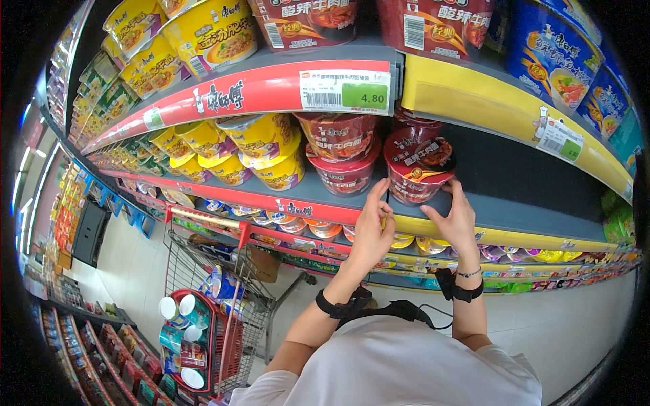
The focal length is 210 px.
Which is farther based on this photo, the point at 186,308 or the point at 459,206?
the point at 186,308

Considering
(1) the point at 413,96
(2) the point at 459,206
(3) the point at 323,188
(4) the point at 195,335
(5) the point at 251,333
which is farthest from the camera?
(5) the point at 251,333

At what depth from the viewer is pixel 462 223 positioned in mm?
308

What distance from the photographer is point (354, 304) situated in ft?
1.174

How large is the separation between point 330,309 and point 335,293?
0.032m

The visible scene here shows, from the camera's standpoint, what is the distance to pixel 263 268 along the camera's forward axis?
873 millimetres

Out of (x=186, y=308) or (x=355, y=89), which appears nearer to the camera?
(x=355, y=89)

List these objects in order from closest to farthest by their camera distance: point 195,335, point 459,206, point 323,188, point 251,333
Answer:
point 459,206 → point 323,188 → point 195,335 → point 251,333

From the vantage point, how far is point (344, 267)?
1.126 ft

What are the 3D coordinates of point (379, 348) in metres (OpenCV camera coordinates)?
(0.062, 0.192, 0.220)

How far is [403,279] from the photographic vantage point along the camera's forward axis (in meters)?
1.023

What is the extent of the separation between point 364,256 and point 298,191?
21.2 cm

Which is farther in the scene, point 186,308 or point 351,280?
point 186,308

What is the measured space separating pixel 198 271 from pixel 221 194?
0.637 metres

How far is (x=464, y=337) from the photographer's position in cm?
28.6

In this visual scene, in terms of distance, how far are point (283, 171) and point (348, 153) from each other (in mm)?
152

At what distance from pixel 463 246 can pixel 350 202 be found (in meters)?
0.236

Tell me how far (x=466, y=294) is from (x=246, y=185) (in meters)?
0.535

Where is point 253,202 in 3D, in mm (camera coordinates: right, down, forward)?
(-190, -1, 480)

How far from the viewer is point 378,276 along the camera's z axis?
1.099 meters

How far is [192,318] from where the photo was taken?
571 millimetres

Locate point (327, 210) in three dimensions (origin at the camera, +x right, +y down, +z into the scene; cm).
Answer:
(-1.0, 1.6, 43.1)

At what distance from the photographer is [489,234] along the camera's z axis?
35.0 cm
